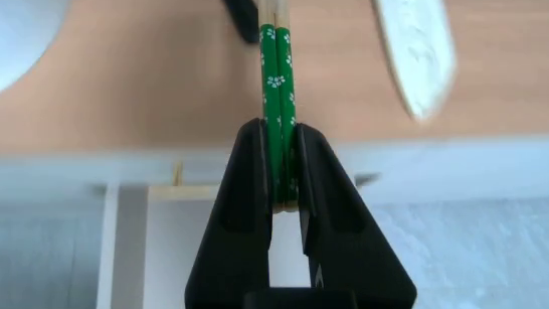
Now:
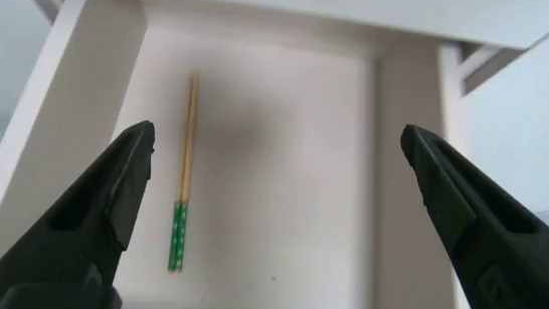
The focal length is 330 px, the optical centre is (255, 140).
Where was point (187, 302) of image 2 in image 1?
out of view
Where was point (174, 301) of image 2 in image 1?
out of view
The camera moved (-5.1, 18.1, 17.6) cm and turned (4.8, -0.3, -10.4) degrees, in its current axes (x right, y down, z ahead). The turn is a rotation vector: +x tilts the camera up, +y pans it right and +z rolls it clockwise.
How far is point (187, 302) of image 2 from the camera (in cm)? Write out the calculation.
In image 1: out of view, so can't triangulate
Estimated depth ≈ 33.7 cm
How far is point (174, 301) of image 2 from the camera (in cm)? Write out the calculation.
In image 1: out of view, so can't triangulate
Estimated depth ≈ 33.6 cm
